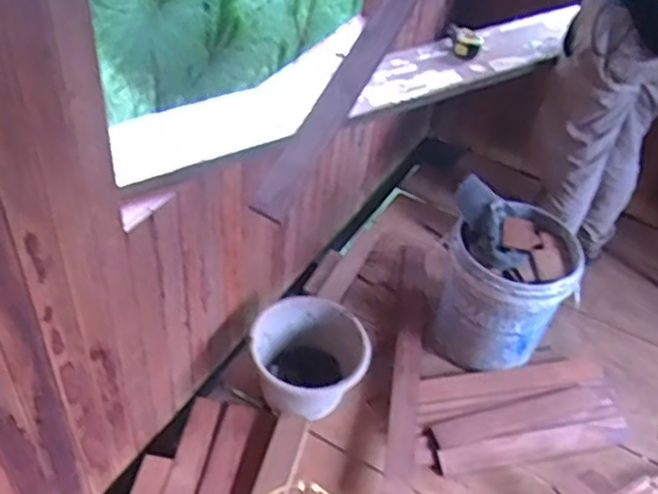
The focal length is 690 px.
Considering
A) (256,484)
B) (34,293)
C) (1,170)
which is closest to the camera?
(1,170)

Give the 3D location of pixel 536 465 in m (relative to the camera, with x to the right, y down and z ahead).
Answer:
(0.480, 0.504, 1.585)

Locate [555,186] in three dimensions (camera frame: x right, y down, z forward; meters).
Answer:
(0.599, -0.159, 1.816)

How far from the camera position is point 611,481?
158.9 cm

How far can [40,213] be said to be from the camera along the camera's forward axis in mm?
953

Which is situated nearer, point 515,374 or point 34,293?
point 34,293

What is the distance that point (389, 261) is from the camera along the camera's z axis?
2.063 m

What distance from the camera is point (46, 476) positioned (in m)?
1.238

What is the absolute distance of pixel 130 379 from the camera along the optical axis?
4.463 ft

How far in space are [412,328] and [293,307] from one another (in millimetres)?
426

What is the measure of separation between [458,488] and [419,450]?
118 millimetres

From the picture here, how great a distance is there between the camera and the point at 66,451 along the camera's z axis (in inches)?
49.90

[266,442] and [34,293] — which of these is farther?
[266,442]

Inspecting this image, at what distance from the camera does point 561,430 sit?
164.0 cm

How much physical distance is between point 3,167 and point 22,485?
24.08 inches

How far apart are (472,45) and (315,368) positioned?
85.1 cm

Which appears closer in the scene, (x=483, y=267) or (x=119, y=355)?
(x=119, y=355)

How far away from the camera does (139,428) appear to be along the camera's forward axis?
1486 millimetres

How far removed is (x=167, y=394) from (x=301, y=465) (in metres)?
0.341

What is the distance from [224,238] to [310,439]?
0.503 meters

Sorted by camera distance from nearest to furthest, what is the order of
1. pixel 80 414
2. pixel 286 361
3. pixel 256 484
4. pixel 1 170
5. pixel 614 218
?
pixel 1 170 < pixel 80 414 < pixel 256 484 < pixel 286 361 < pixel 614 218

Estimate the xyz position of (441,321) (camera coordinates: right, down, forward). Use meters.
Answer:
(0.291, 0.193, 1.786)

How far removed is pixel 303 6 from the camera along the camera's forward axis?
253.4 cm
